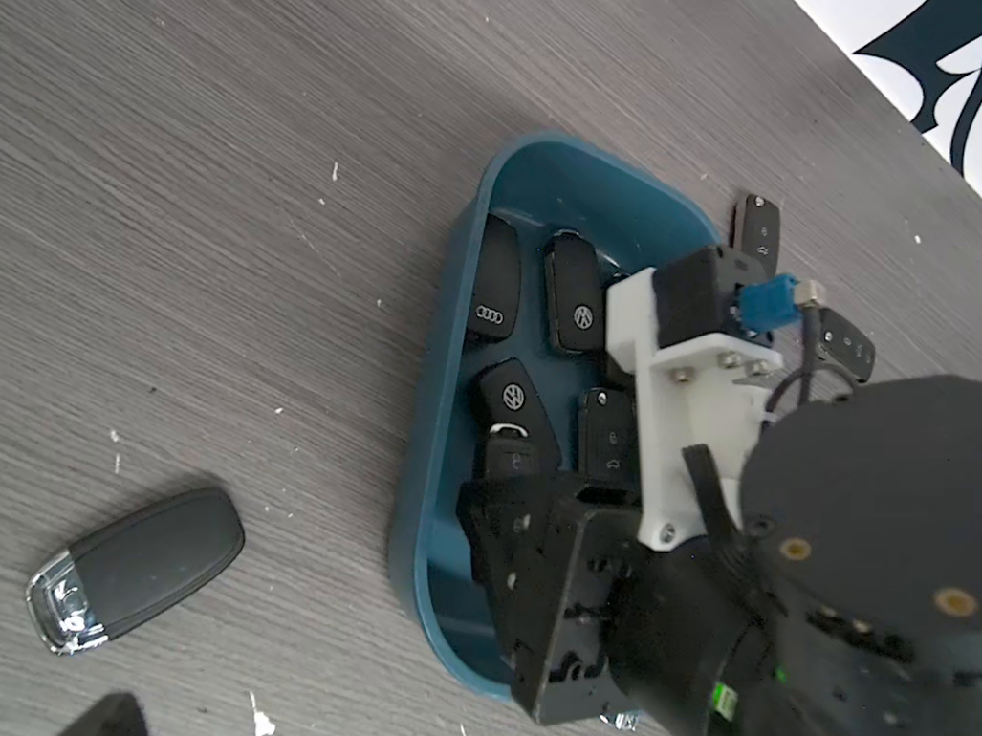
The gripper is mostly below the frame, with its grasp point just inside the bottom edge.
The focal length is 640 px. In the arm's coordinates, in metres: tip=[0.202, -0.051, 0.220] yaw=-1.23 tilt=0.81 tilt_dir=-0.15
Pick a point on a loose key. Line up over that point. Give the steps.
Loose key: pixel (141, 571)
Where the gripper would land: (224, 598)
Gap right in the picture ≈ -0.035 m
Gap up in the picture ≈ 0.012 m
Picture right, in the arm's axes = (cos(yaw), sin(yaw)) = (cos(-1.23), sin(-1.23)) = (0.334, -0.942)
Picture up, in the arm's axes = (-sin(yaw), cos(yaw)) = (0.942, 0.334)
Move = gap right · picture right + gap up · picture up = -0.035 · (0.334, -0.942) + 0.012 · (0.942, 0.334) = (0.000, 0.037) m
Goal = tip + move = (0.202, -0.051) + (0.000, 0.037) = (0.202, -0.014) m
Distance to move = √(0.000² + 0.037²) = 0.037 m
Lined up before the move (within 0.02 m)? 0.037 ≥ 0.02, so no
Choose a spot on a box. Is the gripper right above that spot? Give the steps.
Box: pixel (425, 432)
Where the gripper would land: (224, 598)
Gap right in the picture ≈ 0.071 m
Gap up in the picture ≈ 0.065 m
Picture right, in the arm's axes = (cos(yaw), sin(yaw)) = (cos(-1.23), sin(-1.23)) = (0.334, -0.942)
Picture up, in the arm's axes = (-sin(yaw), cos(yaw)) = (0.942, 0.334)
Move = gap right · picture right + gap up · picture up = 0.071 · (0.334, -0.942) + 0.065 · (0.942, 0.334) = (0.085, -0.045) m
Goal = tip + move = (0.202, -0.051) + (0.085, -0.045) = (0.287, -0.096) m
Distance to move = √(0.085² + (-0.045)²) = 0.096 m
Lined up (within 0.02 m)? 0.096 ≥ 0.02, so no
